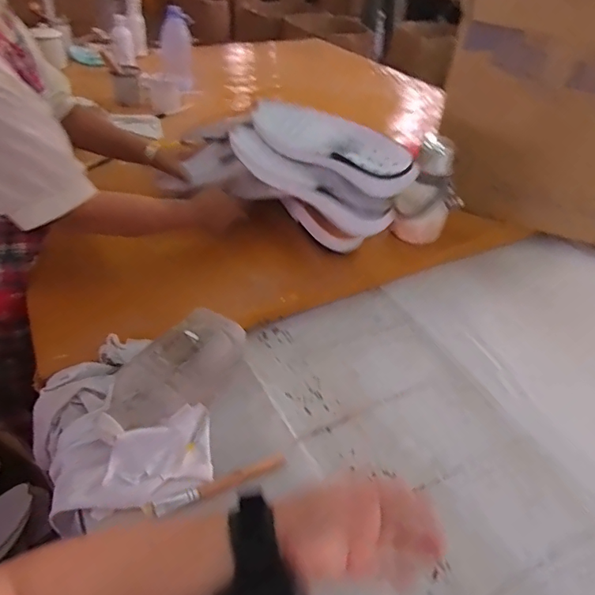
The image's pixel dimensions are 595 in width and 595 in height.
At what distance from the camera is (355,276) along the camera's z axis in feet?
2.97

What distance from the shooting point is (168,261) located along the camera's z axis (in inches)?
31.66

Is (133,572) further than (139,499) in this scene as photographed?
No

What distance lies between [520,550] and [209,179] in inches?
30.08

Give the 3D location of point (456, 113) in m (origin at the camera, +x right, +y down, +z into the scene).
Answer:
(0.293, -0.339, 0.900)

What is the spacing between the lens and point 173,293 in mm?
787

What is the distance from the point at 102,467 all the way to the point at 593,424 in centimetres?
77.8

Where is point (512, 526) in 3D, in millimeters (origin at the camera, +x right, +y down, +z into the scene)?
(257, 274, 577)

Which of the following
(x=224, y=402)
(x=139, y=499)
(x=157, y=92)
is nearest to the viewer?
(x=139, y=499)

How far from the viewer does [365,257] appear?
94.4 centimetres

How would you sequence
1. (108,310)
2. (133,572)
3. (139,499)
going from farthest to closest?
1. (108,310)
2. (139,499)
3. (133,572)

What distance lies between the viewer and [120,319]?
76.5 centimetres

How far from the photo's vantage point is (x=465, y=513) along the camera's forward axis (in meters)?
0.58

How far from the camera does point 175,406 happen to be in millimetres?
606

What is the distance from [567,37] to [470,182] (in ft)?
0.89

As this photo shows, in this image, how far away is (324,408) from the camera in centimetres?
67.9

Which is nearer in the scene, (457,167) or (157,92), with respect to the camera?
(457,167)

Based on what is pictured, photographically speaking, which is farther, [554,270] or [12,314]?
[554,270]

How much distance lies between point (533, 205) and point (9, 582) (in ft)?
3.20

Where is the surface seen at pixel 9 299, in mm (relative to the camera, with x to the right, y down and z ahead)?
(-457, 4, 760)

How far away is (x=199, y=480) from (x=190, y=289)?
335 mm

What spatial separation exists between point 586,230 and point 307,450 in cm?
71.5

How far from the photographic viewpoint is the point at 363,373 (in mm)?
725
